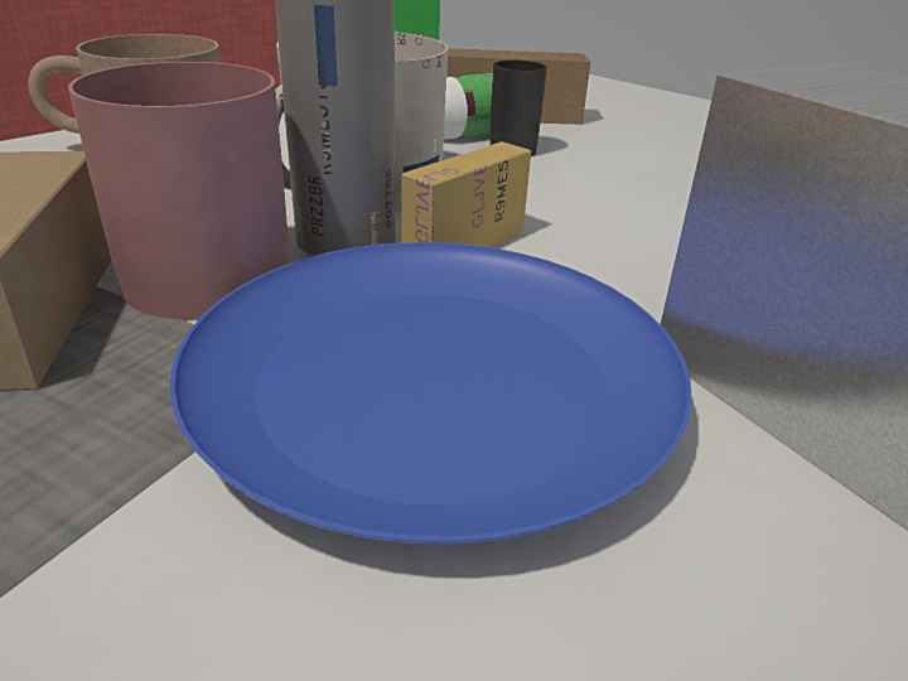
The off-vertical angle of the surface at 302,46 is 0 deg.
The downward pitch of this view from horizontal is 32 deg.
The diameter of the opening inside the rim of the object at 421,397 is 0.185 m.
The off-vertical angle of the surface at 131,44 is 2 deg.
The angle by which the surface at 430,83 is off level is 89 deg.
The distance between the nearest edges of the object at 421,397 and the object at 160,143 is 0.005 m.
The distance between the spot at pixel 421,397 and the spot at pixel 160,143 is 0.139 m.
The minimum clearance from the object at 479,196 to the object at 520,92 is 0.120 m.
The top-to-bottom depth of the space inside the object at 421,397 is 0.014 m.
